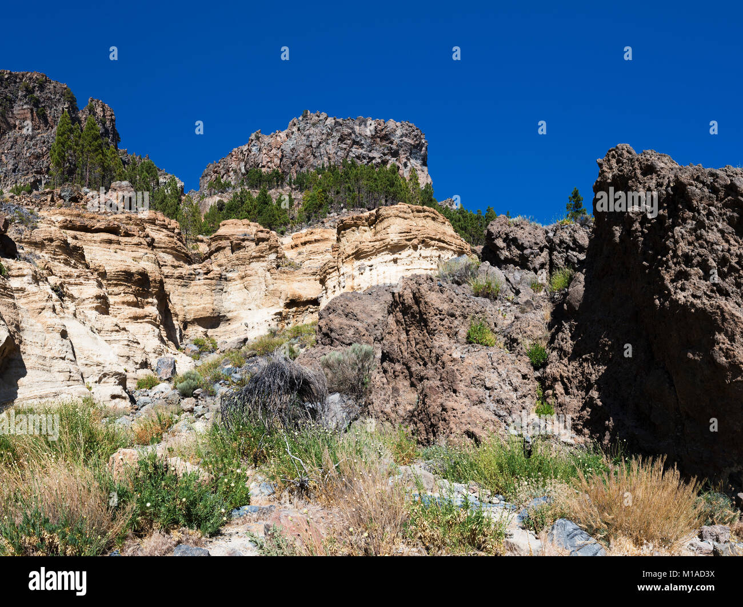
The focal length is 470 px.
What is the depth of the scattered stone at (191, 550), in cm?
434.4
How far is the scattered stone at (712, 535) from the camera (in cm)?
450.8
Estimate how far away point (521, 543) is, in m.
4.461
